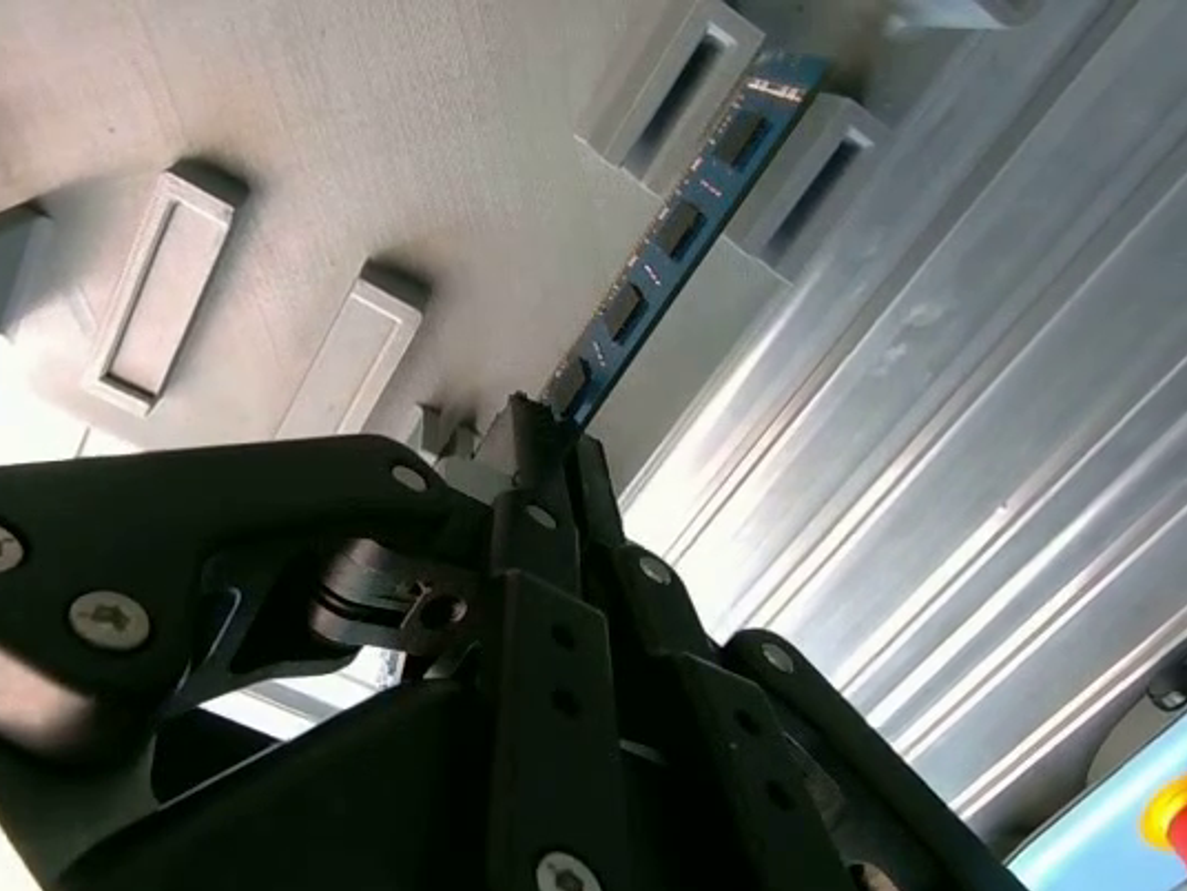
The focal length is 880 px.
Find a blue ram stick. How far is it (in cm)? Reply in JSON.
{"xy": [758, 116], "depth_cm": 14.5}
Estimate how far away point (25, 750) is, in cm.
7.2
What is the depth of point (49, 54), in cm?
18.5
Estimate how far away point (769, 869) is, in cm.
7.6
